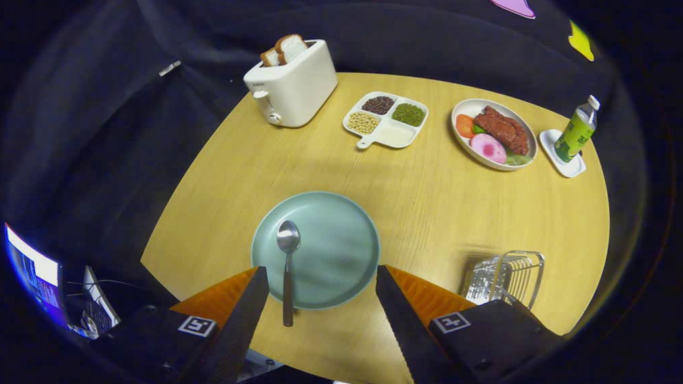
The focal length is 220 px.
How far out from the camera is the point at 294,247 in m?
0.33

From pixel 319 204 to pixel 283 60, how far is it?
36.1 cm

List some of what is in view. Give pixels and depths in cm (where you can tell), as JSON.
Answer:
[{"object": "metal spoon", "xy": [288, 271], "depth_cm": 30.2}, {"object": "pale green plate", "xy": [338, 231], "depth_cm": 34.0}, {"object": "green bottle", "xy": [577, 129]}, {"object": "lit screen", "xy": [34, 271]}, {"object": "wire cutlery holder", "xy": [504, 278]}, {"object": "white toaster", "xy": [291, 85], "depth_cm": 38.9}]

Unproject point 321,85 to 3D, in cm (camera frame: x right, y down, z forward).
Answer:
(-4.4, -29.6, 48.1)

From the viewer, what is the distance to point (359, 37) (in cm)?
48.6

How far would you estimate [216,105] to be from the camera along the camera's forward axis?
33.07 inches

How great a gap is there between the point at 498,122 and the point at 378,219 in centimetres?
35.8

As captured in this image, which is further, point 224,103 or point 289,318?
point 224,103

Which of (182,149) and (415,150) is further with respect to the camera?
(182,149)

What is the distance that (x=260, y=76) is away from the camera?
1.226 ft

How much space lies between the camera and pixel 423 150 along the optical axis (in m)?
0.41

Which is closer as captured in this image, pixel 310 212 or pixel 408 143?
pixel 310 212

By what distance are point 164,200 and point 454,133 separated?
1.07 m

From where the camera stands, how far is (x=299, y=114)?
18.08 inches

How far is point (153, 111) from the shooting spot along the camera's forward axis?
23.25 inches

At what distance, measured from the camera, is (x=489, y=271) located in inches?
8.42

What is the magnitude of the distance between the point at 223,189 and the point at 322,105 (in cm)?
34.4

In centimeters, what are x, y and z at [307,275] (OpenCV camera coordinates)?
(-4.9, 14.5, 30.9)
